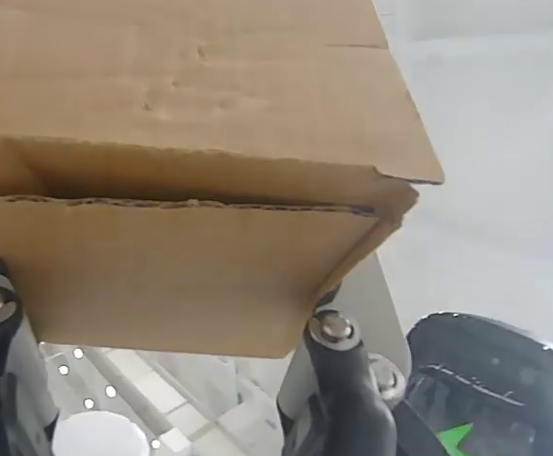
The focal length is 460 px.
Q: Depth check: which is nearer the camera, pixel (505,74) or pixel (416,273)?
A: pixel (505,74)
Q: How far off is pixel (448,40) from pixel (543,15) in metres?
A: 1.13
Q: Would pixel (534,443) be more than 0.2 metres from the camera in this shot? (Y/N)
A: Y
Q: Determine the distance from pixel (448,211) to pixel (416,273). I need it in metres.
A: 1.14
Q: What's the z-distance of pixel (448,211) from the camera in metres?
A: 6.94
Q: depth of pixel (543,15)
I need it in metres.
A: 5.41
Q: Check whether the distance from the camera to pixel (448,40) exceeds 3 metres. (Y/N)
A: Y
